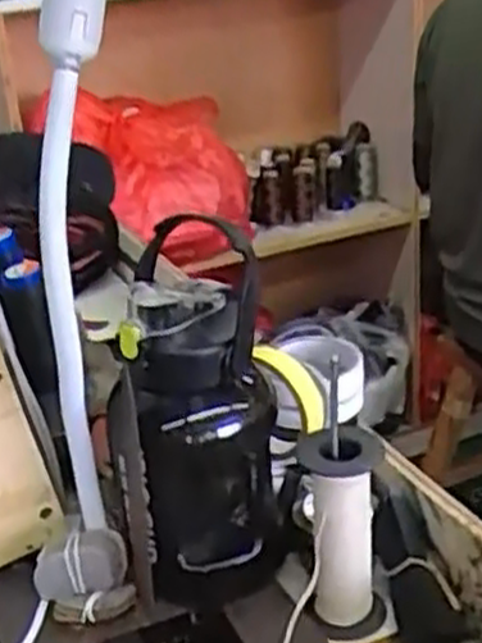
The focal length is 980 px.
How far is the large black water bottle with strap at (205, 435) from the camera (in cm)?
71.0
